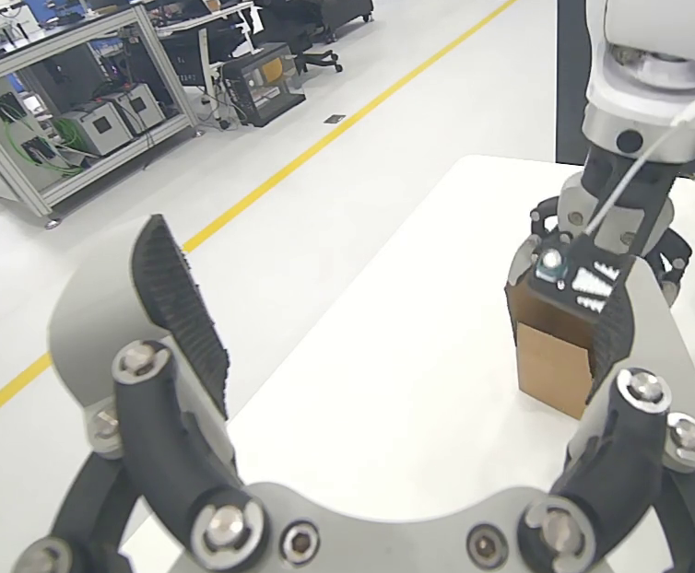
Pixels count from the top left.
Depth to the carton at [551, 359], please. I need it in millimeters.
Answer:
approx. 416 millimeters
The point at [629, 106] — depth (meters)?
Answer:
approx. 0.229 meters
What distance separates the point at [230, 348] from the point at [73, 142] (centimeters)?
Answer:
approx. 214.4 centimeters
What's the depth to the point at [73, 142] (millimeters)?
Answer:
approx. 2847 millimeters
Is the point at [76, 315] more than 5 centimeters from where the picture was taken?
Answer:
yes
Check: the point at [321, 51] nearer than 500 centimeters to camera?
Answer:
yes
